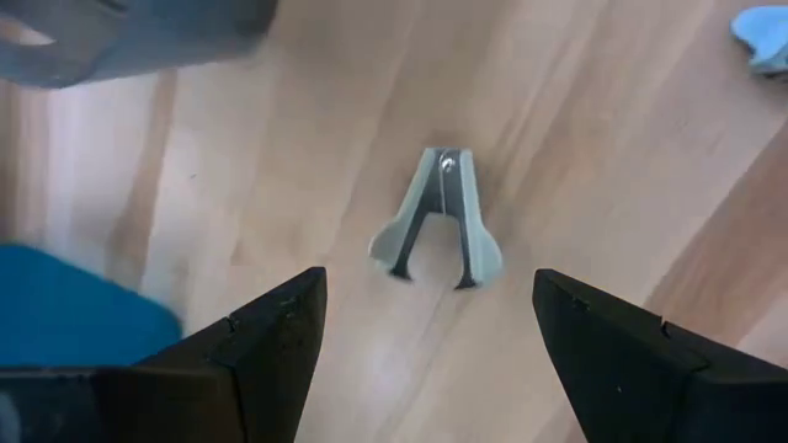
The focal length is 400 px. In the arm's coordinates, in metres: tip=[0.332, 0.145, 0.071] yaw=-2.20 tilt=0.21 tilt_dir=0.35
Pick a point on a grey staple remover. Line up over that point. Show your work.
Grey staple remover: pixel (451, 187)
Where the gripper would land: (447, 232)
Gap right in the picture ~ 0.001 m
Gap up in the picture ~ 0.022 m
Picture right, in the arm's axes = (cos(yaw), sin(yaw)) = (cos(-2.20), sin(-2.20)) = (-0.589, -0.808)
Picture up, in the arm's axes = (-sin(yaw), cos(yaw)) = (0.808, -0.589)
Move = gap right * picture right + gap up * picture up = 0.001 * (-0.589, -0.808) + 0.022 * (0.808, -0.589) = (0.017, -0.014) m
New position = tip + move = (0.332, 0.145) + (0.017, -0.014) = (0.349, 0.131) m
Distance to move = sqrt(0.017**2 + (-0.014)**2) = 0.022 m
Lined up before the move (within 0.02 m)? 0.022 >= 0.02, so no
